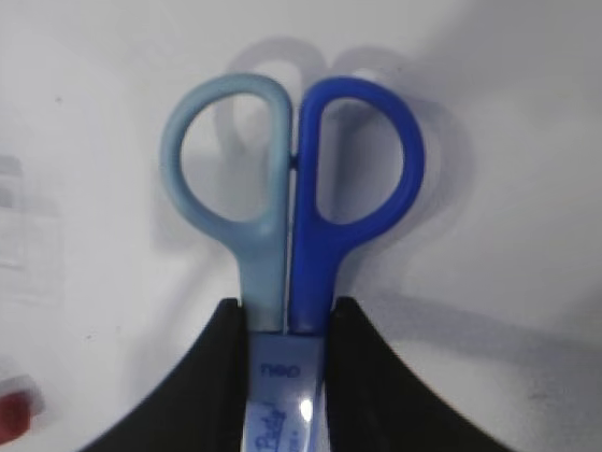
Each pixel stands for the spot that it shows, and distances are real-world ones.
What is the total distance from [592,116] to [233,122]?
0.260ft

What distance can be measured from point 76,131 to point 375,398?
9.6 cm

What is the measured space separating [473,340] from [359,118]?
61 millimetres

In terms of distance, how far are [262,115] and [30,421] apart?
112 mm

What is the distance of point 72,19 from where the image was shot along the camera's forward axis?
0.122 m

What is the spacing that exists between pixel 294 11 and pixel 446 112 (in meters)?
0.041

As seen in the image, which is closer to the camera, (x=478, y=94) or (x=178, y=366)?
(x=178, y=366)

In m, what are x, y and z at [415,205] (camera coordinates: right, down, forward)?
(0.027, -0.005, 0.125)

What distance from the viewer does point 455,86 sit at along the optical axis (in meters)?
0.116

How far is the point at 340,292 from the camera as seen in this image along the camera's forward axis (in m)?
0.132

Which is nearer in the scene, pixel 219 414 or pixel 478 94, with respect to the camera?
pixel 219 414

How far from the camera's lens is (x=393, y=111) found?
0.346 ft

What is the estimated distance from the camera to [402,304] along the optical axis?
0.131m

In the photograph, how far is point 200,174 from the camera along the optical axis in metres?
0.129

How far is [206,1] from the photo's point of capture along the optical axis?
117mm

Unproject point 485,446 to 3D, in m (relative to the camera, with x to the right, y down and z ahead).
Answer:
(0.023, 0.027, 0.068)

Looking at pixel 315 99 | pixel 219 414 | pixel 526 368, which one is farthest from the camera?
pixel 526 368

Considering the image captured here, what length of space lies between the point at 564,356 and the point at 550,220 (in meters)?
0.034

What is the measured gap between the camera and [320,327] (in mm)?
111

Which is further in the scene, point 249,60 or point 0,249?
point 0,249

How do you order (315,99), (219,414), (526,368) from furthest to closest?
1. (526,368)
2. (315,99)
3. (219,414)

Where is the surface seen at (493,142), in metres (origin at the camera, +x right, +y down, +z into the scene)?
(0.043, -0.019, 0.119)

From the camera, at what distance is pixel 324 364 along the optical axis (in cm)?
11.2
